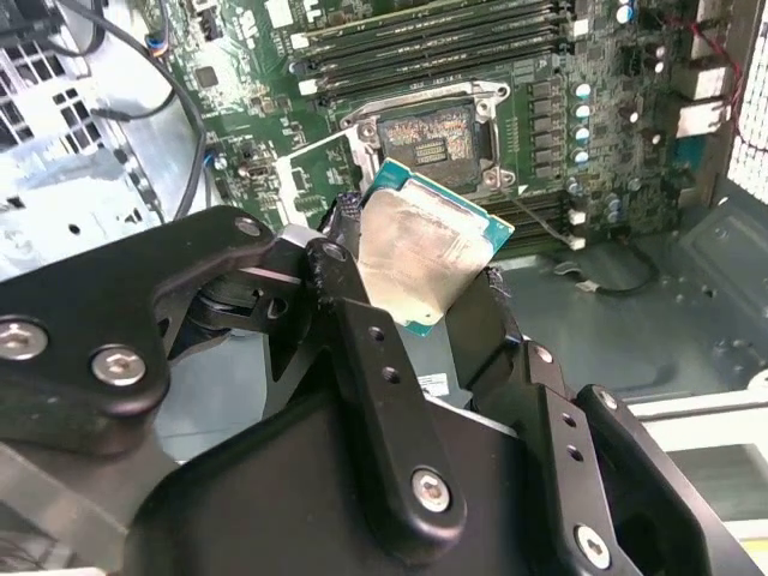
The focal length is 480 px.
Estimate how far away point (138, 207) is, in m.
0.243
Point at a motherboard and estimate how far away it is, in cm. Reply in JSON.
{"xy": [547, 111], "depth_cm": 28.0}
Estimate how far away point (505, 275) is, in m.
0.343
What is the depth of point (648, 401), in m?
0.231
